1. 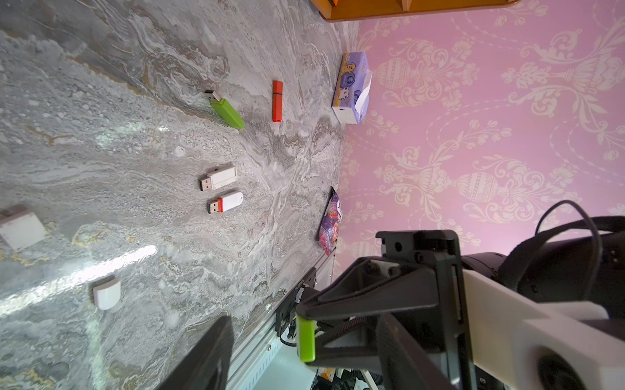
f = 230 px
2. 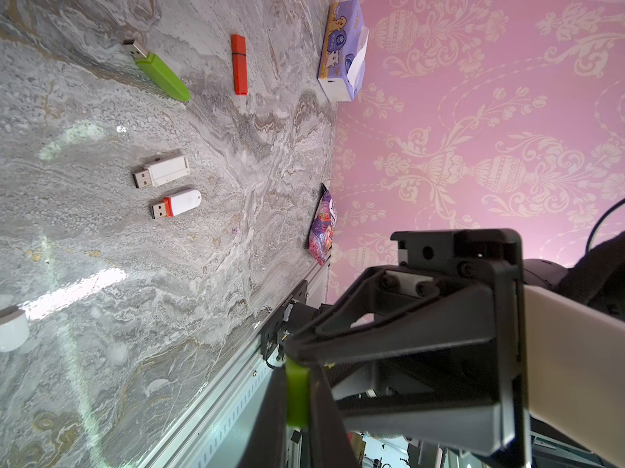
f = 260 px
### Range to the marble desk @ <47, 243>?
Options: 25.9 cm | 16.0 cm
16.0 cm

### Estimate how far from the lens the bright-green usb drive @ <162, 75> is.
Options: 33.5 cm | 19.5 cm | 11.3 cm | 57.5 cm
19.5 cm

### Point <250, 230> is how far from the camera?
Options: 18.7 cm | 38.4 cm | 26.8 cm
38.4 cm

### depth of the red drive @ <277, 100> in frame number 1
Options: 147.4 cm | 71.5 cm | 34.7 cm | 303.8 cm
34.7 cm

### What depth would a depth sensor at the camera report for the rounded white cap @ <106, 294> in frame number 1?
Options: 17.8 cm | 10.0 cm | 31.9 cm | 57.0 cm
17.8 cm

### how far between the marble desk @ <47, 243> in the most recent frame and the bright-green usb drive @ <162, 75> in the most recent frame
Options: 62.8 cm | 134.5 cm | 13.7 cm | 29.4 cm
13.7 cm

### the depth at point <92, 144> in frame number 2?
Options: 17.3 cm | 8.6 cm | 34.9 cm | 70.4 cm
17.3 cm

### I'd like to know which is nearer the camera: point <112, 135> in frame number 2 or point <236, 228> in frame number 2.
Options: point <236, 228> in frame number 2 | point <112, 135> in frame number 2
point <112, 135> in frame number 2

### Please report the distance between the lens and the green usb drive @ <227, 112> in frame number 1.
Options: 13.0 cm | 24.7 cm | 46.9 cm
24.7 cm

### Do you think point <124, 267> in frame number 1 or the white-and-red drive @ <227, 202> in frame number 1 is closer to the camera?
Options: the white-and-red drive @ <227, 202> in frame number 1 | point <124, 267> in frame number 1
point <124, 267> in frame number 1

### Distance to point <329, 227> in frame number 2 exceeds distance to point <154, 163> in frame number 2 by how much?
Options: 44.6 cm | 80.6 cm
44.6 cm

